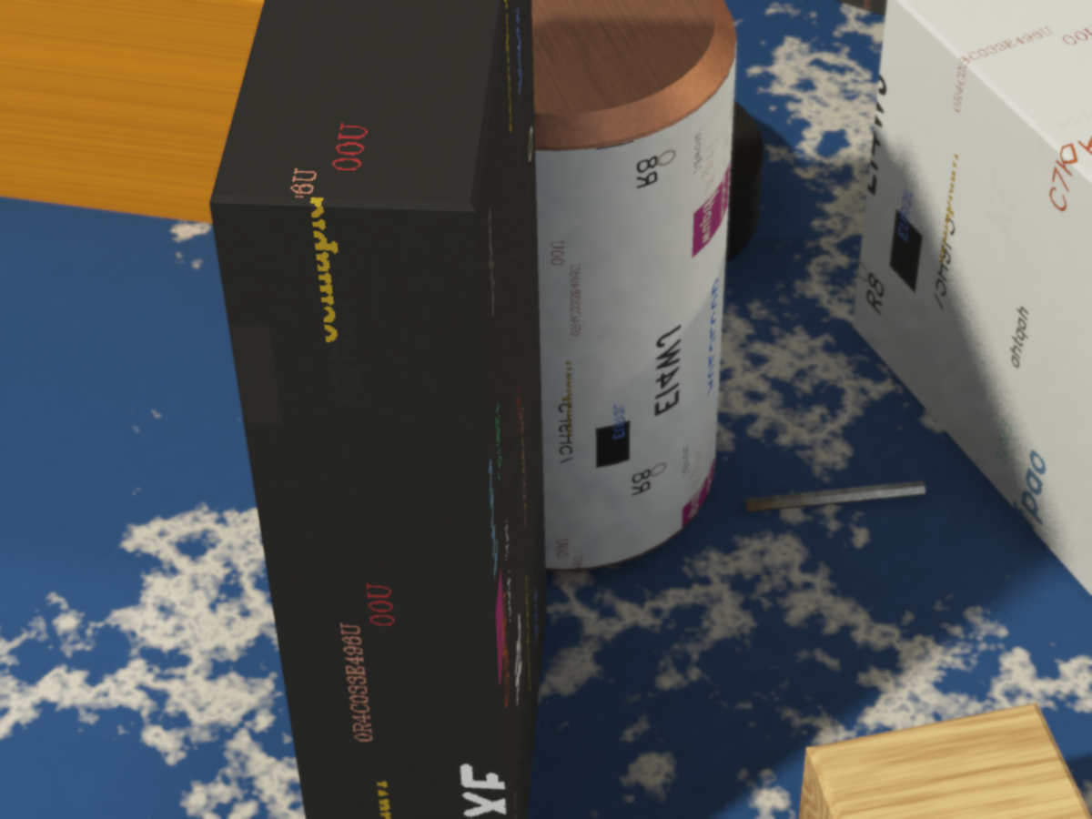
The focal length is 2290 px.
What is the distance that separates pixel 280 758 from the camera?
17.97 inches

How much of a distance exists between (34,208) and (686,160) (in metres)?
0.22

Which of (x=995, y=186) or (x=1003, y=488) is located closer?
(x=995, y=186)

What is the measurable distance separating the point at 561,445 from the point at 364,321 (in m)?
0.15

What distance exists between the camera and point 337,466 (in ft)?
1.08

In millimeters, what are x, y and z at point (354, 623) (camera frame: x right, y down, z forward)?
(-30, 33, 354)

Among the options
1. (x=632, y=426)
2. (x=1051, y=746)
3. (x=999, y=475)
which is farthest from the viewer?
(x=999, y=475)

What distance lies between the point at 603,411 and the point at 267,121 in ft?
0.52

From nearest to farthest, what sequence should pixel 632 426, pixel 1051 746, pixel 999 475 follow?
pixel 1051 746 → pixel 632 426 → pixel 999 475

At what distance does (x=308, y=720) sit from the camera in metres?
0.37

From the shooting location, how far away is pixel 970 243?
1.570 ft

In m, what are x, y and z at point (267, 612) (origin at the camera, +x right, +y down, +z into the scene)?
(-0.059, 0.043, 0.483)

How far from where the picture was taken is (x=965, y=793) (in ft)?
1.30

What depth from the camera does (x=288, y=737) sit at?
0.46 meters

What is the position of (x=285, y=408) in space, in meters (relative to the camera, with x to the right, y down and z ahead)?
(-0.037, 0.000, 0.321)

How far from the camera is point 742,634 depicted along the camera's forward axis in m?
0.48

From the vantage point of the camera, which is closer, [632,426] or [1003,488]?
[632,426]

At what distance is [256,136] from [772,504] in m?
0.22

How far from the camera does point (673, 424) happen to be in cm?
46.6

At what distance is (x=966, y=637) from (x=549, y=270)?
124mm

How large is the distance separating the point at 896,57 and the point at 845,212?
0.310 feet

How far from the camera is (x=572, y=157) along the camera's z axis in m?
0.41
